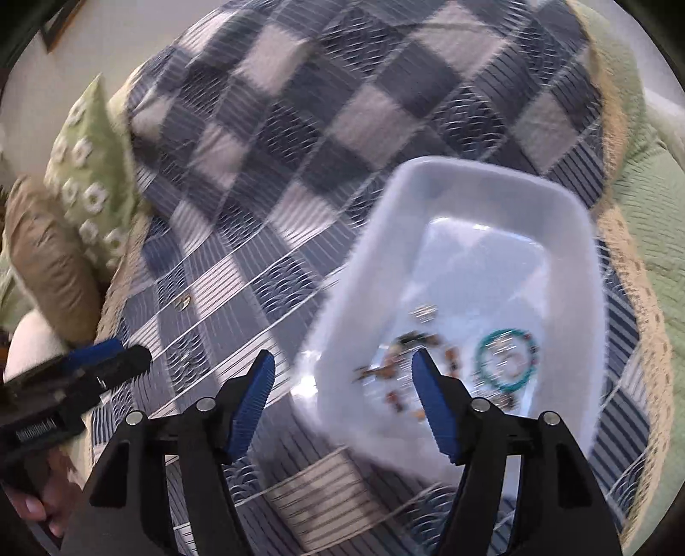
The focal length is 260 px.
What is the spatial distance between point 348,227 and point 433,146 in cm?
14.4

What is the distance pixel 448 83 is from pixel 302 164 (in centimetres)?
19.4

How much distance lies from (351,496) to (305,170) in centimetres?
34.3

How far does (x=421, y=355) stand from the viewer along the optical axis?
110 millimetres

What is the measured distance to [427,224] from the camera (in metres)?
0.294

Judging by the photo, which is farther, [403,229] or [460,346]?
[403,229]

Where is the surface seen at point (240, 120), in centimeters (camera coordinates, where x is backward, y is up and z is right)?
(-26.1, 20.0, -12.2)

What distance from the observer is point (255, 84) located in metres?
0.228

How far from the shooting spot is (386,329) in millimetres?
237

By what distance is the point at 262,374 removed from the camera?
0.101 metres

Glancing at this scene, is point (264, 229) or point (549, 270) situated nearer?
point (549, 270)

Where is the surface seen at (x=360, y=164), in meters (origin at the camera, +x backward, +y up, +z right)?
(-0.283, 0.139, 0.023)

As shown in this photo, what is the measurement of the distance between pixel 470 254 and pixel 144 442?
0.985ft

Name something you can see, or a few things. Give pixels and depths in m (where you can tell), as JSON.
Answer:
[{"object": "brown bead bracelet", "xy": [420, 342]}, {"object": "green quilted cover", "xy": [642, 205]}, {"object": "white plastic tray", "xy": [433, 183], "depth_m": 0.267}, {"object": "teal bead bracelet", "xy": [507, 359]}]

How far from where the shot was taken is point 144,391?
25.9 cm

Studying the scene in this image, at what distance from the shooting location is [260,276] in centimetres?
31.6

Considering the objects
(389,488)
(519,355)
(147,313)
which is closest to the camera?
(389,488)

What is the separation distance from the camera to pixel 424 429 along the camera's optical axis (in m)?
0.184
